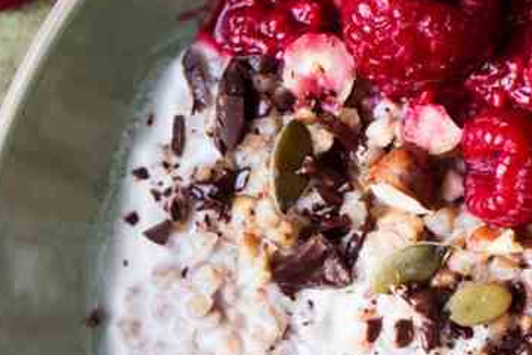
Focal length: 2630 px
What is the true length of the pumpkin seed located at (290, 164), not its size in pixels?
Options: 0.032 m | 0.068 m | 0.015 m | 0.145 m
0.015 m
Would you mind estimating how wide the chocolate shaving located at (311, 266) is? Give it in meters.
0.008 m
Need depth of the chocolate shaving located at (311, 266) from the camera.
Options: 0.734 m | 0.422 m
0.422 m
